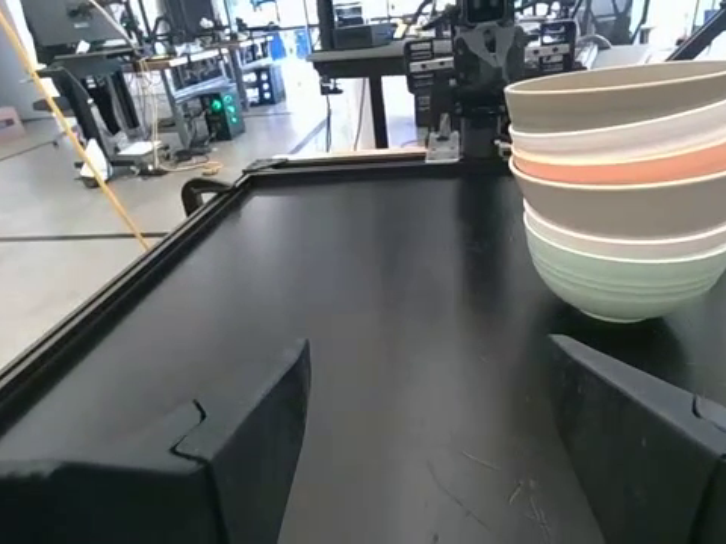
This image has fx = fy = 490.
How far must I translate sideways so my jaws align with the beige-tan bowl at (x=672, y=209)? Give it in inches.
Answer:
6.1 inches right
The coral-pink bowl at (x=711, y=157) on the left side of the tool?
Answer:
no
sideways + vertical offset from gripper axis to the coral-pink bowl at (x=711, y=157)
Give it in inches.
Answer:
6.9 inches right, 1.0 inches up
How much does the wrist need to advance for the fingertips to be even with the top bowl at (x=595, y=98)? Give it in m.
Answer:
0.196 metres
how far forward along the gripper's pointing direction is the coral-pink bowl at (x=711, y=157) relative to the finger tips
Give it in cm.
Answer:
18.8 centimetres
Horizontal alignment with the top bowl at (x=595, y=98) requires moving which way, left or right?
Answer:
right
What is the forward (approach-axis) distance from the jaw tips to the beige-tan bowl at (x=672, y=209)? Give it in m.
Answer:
0.181 metres
